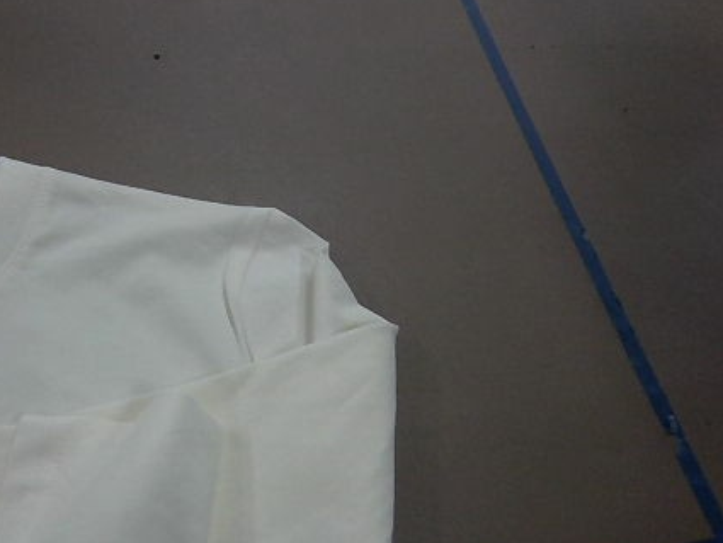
greater camera distance (the spot at pixel column 706, row 383, the spot at pixel column 189, row 508) - the spot at pixel column 706, row 383
d(the spot at pixel column 706, row 383, the spot at pixel column 456, row 327) - 5.2 inches
range to the spot at pixel column 194, row 205 - 15.6 inches
the spot at pixel column 179, row 531 z-depth - 12.0 inches
